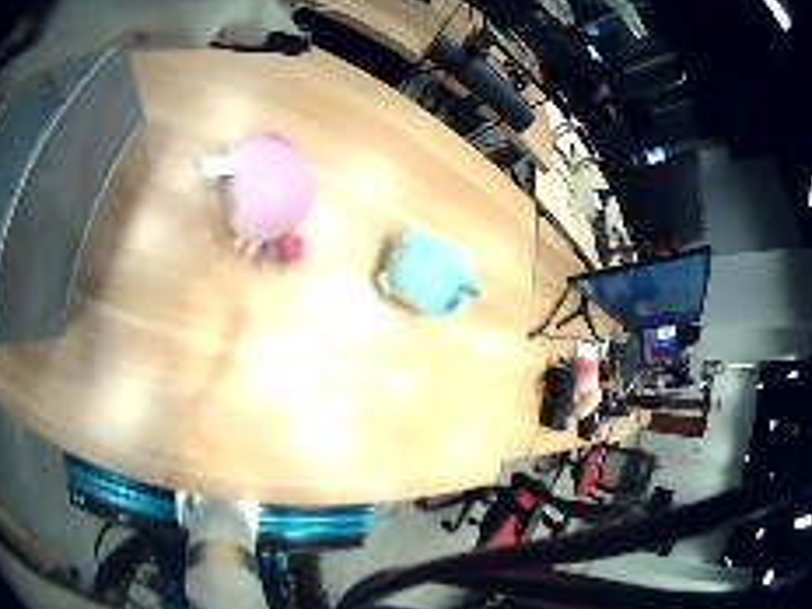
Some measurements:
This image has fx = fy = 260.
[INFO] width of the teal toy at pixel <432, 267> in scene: 0.148 m
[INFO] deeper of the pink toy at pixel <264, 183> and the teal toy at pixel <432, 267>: The teal toy
